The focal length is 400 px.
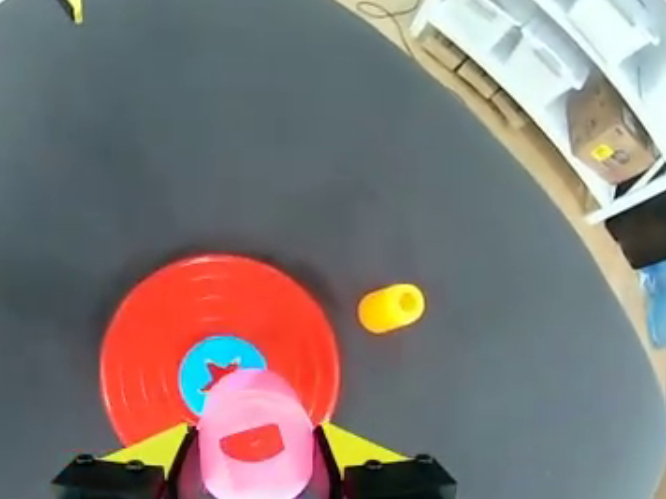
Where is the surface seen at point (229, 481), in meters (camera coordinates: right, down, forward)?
(-0.027, 0.063, 0.091)

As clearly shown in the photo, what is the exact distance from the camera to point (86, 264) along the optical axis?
25.7 centimetres

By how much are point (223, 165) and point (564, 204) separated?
1540 mm

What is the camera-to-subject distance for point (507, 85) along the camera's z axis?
132.7 cm

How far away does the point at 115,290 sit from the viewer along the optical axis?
0.259 metres

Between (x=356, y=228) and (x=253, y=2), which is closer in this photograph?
(x=356, y=228)

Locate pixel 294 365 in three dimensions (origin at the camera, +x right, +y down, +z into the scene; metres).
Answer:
(-0.025, 0.078, 0.260)

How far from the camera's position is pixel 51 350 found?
23.1cm

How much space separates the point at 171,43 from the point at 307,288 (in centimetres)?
27.7

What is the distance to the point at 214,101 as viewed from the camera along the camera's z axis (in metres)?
0.327

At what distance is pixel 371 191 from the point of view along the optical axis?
344 millimetres

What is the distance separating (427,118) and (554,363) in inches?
11.23

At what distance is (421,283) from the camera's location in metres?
0.334

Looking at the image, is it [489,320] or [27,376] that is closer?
[27,376]

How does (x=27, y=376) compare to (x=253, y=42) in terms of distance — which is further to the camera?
(x=253, y=42)

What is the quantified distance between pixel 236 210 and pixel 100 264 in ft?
0.377

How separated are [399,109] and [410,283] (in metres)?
0.178

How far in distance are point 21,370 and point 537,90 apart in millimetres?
1629

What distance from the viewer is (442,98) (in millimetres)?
407

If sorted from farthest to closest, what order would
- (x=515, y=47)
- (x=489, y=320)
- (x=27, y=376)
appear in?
1. (x=515, y=47)
2. (x=489, y=320)
3. (x=27, y=376)

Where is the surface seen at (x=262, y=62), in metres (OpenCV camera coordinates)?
(-0.062, -0.185, 0.354)

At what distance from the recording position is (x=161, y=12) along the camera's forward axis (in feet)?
1.129

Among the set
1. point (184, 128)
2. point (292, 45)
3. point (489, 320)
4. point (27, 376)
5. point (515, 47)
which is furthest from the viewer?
point (515, 47)
